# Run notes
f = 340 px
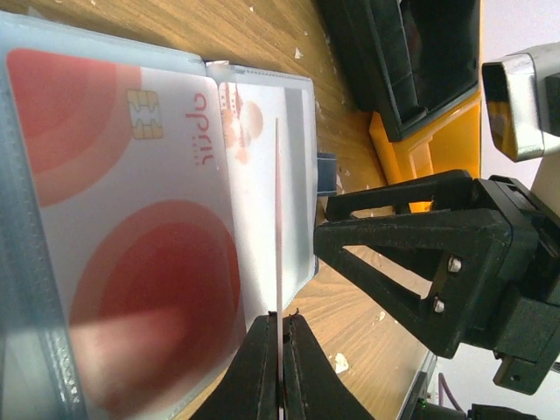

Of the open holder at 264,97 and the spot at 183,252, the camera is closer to the spot at 183,252.
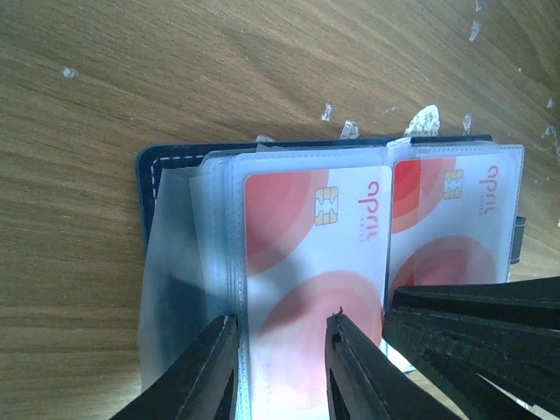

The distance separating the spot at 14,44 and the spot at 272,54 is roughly sixty-one millimetres.
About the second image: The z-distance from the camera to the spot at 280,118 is one hundred four millimetres.
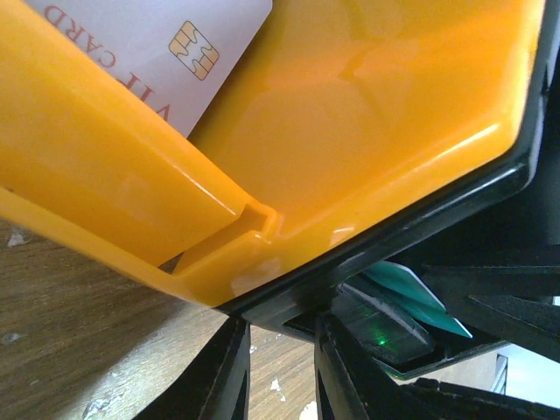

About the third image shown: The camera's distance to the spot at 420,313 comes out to one hundred thirteen millimetres.
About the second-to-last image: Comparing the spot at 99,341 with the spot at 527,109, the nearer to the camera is the spot at 99,341.
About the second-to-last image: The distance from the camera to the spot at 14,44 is seventy millimetres.
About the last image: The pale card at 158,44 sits seventy-four millimetres from the camera.
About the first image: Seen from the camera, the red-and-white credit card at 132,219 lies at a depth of eighty millimetres.
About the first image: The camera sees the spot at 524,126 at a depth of one hundred thirty-two millimetres.
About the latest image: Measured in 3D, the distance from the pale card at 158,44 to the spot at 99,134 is forty-one millimetres.
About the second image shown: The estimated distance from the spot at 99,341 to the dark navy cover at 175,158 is fifty-one millimetres.
